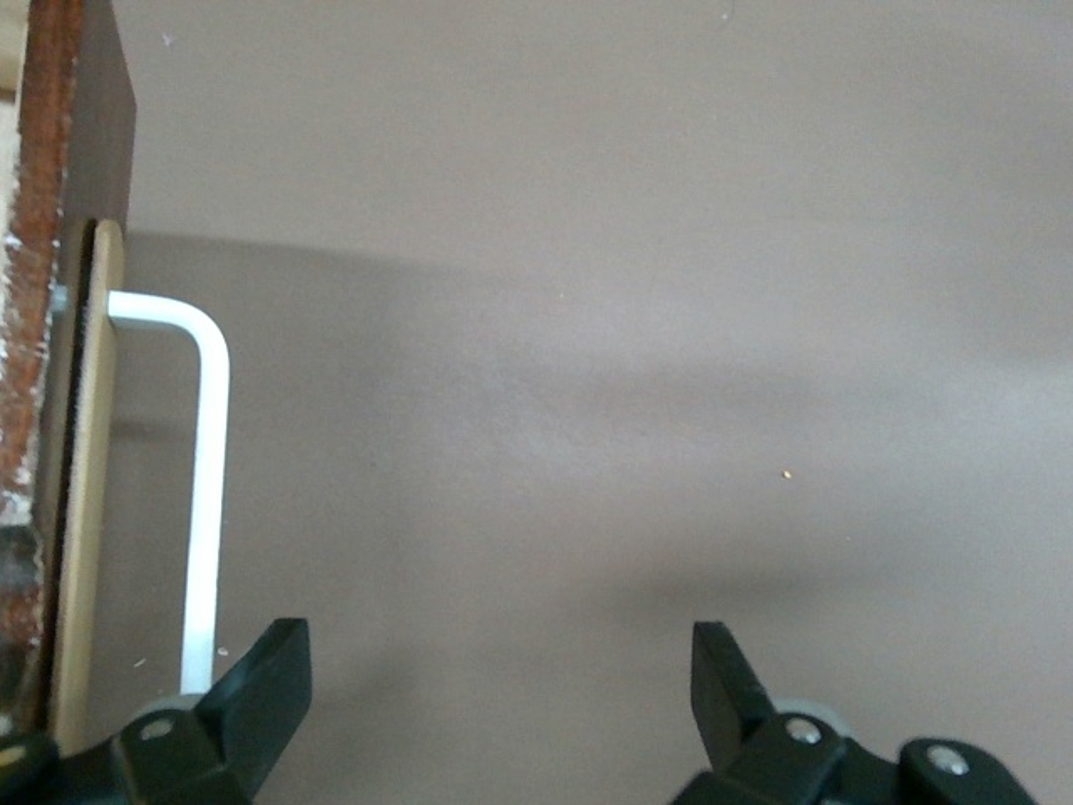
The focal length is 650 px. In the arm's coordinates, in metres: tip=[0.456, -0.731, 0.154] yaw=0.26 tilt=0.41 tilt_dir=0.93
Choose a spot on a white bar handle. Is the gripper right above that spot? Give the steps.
White bar handle: at (143, 311)
Spot straight below the gripper: (416, 590)
Offset right in the image: about -0.086 m
Offset up in the image: about 0.083 m
Image right, in the arm's axes = (cos(yaw), sin(yaw)) = (cos(0.26), sin(0.26)) = (0.966, 0.257)
Image up, in the arm's axes = (-sin(yaw), cos(yaw)) = (-0.257, 0.966)
Move = offset right * image right + offset up * image up = -0.086 * (0.966, 0.257) + 0.083 * (-0.257, 0.966) = (-0.104, 0.058) m
New position = tip + move = (0.456, -0.731) + (-0.104, 0.058) = (0.352, -0.673) m
Distance to move = sqrt((-0.104)^2 + 0.058^2) = 0.119 m
Lined up (within 0.02 m)? 0.119 >= 0.02, so no
